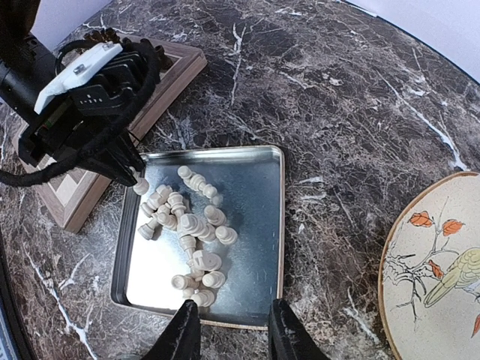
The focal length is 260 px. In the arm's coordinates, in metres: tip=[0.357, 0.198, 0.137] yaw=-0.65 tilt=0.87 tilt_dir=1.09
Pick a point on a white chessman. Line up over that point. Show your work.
White chessman: at (227, 235)
Where the gripper would land: (264, 296)
Gap right in the image ≈ -0.029 m
Gap up in the image ≈ 0.053 m
Image right, in the arm's axes = (cos(yaw), sin(yaw)) = (cos(-0.65), sin(-0.65)) = (0.796, -0.605)
Image up, in the arm's axes = (-sin(yaw), cos(yaw)) = (0.605, 0.796)
Move = gap right × image right + gap up × image up = -0.029 × (0.796, -0.605) + 0.053 × (0.605, 0.796) = (0.009, 0.060) m
Target = tip + move = (0.357, 0.198) + (0.009, 0.060) = (0.366, 0.258) m
Length of the move = √(0.009² + 0.060²) = 0.061 m
Lined up to begin with (within 0.02 m)? 0.061 ≥ 0.02, so no
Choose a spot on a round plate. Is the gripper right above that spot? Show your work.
Round plate: at (429, 277)
Where the gripper would land: (264, 296)
Gap right in the image ≈ 0.149 m
Gap up in the image ≈ 0.000 m
Image right, in the arm's axes = (cos(yaw), sin(yaw)) = (cos(-0.65), sin(-0.65)) = (0.796, -0.605)
Image up, in the arm's axes = (-sin(yaw), cos(yaw)) = (0.605, 0.796)
Move = gap right × image right + gap up × image up = 0.149 × (0.796, -0.605) + 0.000 × (0.605, 0.796) = (0.119, -0.090) m
Target = tip + move = (0.357, 0.198) + (0.119, -0.090) = (0.476, 0.108) m
Length of the move = √(0.119² + (-0.090)²) = 0.149 m
Lined up (within 0.02 m)? 0.149 ≥ 0.02, so no
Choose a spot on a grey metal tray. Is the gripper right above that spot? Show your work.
Grey metal tray: at (247, 175)
Where the gripper would land: (264, 296)
Gap right in the image ≈ -0.012 m
Gap up in the image ≈ 0.115 m
Image right, in the arm's axes = (cos(yaw), sin(yaw)) = (cos(-0.65), sin(-0.65)) = (0.796, -0.605)
Image up, in the arm's axes = (-sin(yaw), cos(yaw)) = (0.605, 0.796)
Move = gap right × image right + gap up × image up = -0.012 × (0.796, -0.605) + 0.115 × (0.605, 0.796) = (0.060, 0.099) m
Target = tip + move = (0.357, 0.198) + (0.060, 0.099) = (0.417, 0.297) m
Length of the move = √(0.060² + 0.099²) = 0.116 m
Lined up (within 0.02 m)? 0.116 ≥ 0.02, so no
